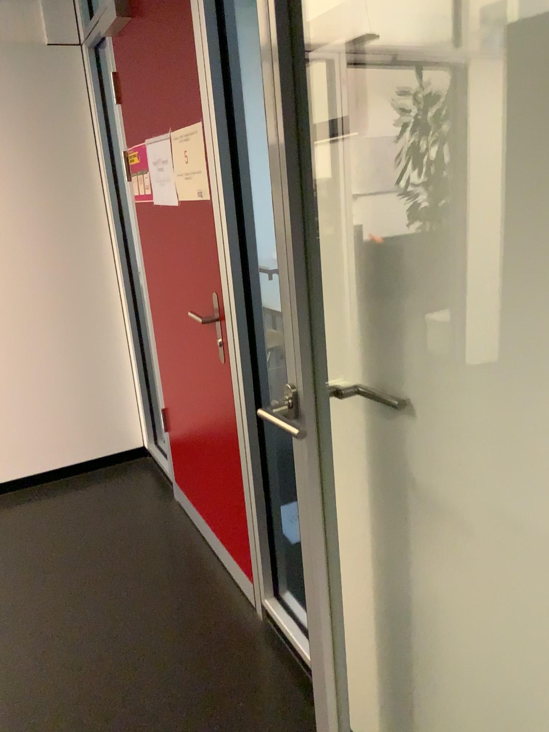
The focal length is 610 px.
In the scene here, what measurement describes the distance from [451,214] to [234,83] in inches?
39.4

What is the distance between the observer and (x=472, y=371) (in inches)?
36.0

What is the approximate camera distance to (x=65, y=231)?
9.91ft

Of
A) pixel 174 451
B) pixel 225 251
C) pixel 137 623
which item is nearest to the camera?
pixel 225 251

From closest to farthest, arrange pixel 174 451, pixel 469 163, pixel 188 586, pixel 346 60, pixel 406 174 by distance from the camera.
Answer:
pixel 469 163 < pixel 406 174 < pixel 346 60 < pixel 188 586 < pixel 174 451

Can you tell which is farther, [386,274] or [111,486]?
[111,486]

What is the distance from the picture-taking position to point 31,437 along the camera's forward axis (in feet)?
10.3

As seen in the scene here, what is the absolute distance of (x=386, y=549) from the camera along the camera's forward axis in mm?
1250

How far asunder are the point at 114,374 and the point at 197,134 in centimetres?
180

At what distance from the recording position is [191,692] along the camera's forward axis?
181 centimetres

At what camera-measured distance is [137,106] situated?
2.21 meters

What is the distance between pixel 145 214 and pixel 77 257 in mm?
819

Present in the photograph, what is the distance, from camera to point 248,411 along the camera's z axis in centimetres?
182

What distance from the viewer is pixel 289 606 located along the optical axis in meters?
1.96

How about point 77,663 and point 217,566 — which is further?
point 217,566

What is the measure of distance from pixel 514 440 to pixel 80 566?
6.92 ft

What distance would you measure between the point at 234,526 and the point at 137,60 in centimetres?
169

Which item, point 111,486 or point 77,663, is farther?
point 111,486

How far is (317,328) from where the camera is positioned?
41.5 inches

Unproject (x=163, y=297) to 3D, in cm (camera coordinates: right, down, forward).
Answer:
(-44, -24, 242)

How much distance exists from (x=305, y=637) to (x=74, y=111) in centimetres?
255

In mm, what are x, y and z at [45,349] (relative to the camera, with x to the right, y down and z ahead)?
(-1154, -46, 3088)

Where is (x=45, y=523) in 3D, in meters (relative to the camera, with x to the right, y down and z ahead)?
(-1.07, 0.77, 2.85)
